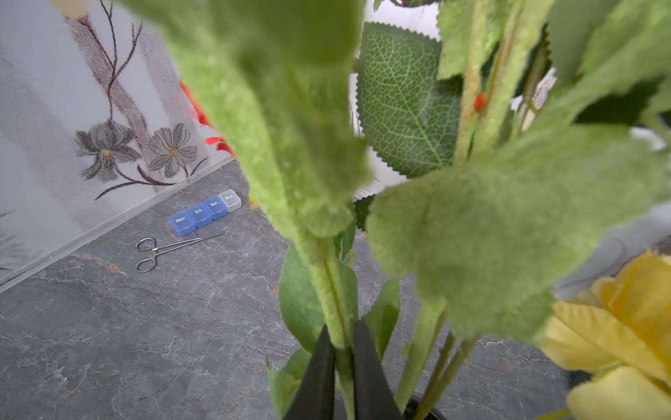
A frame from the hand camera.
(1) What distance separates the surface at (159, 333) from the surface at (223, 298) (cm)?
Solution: 8.5 centimeters.
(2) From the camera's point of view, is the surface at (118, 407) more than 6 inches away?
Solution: Yes.
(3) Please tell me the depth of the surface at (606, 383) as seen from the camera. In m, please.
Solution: 0.091 meters.
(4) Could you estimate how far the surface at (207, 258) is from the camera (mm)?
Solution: 412 millimeters.
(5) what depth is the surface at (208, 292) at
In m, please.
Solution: 0.375 meters.
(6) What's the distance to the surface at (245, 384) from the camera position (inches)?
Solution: 12.1 inches.
